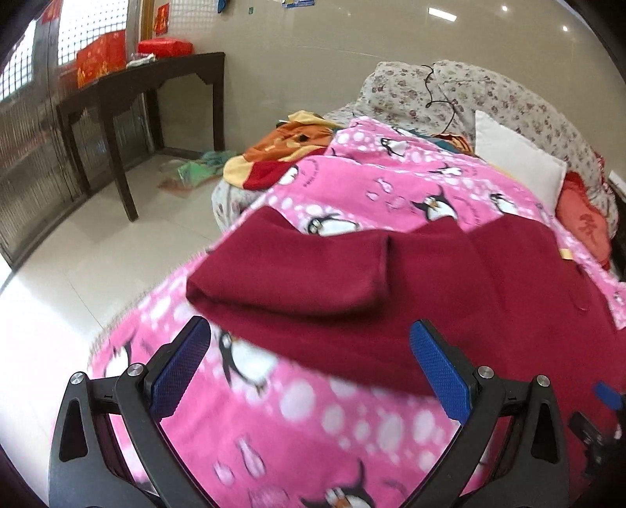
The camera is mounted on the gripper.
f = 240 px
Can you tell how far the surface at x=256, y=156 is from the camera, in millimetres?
399 millimetres
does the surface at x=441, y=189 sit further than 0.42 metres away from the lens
no
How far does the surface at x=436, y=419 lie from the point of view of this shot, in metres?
0.112 metres
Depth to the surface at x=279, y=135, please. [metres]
0.501 metres
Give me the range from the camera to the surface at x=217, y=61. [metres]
1.003 metres
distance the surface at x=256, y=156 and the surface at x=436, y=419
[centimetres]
44.0 centimetres
